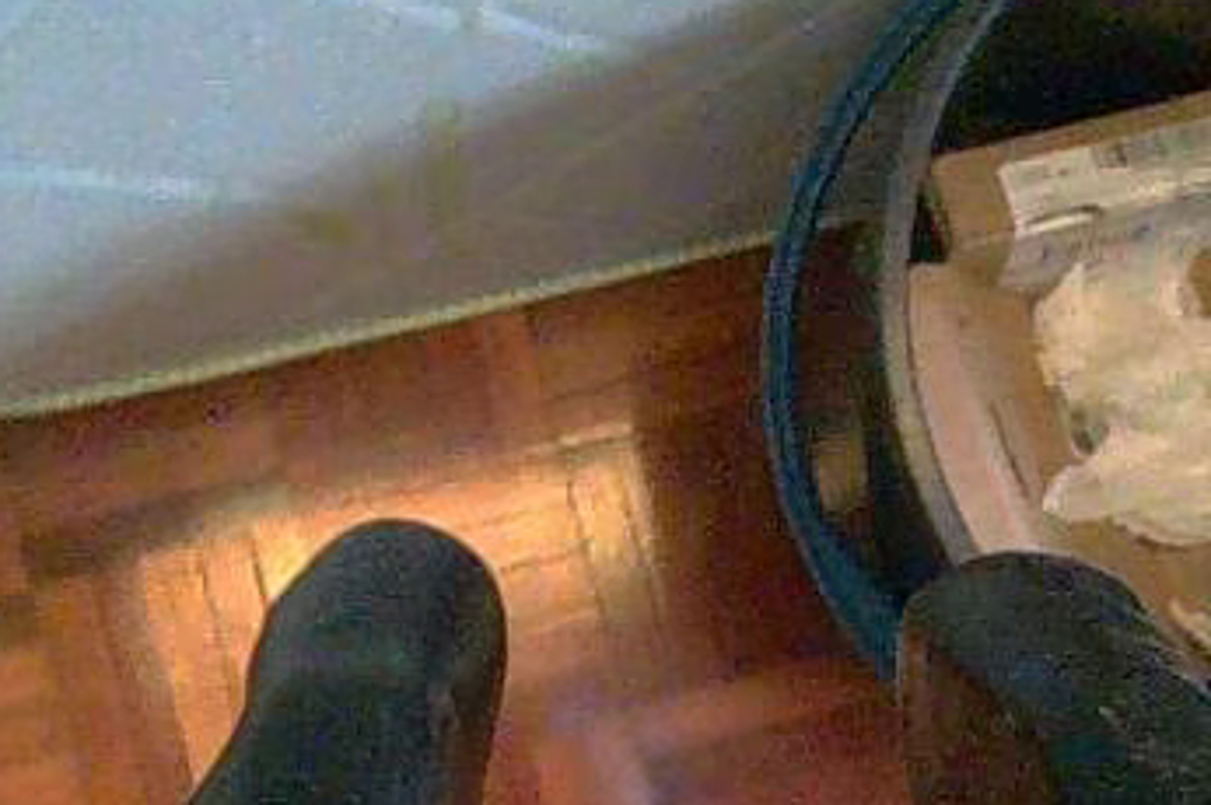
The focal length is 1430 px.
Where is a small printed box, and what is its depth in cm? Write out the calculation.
Position in the image: (1104, 176)
Edge pixels: (1092, 119), (1121, 241)
Span in the image = √((1121 - 1092)² + (241 - 119)²) = 125 px
Physical span ≈ 4.5 cm
Distance = focal length × physical span / span in the image = 1430 × 4.5 / 125 = 51.5 cm
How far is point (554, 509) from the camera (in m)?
0.631
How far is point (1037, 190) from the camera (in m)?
0.502
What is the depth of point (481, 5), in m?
0.358
